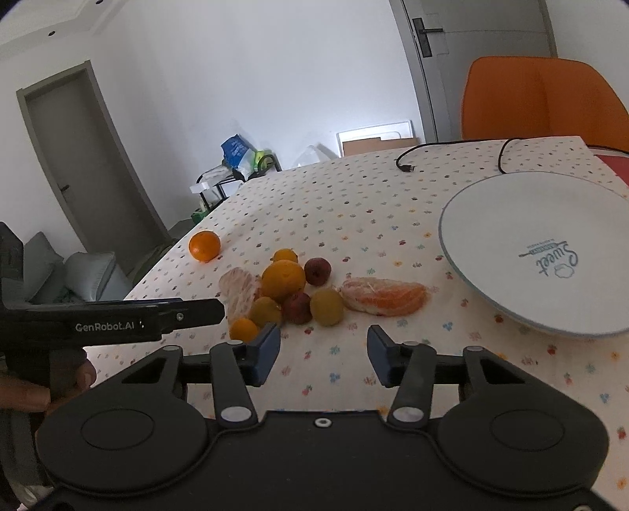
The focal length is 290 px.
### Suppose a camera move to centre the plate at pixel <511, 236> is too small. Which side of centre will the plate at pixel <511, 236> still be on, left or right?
Right.

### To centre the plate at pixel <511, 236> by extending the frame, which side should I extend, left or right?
Right.

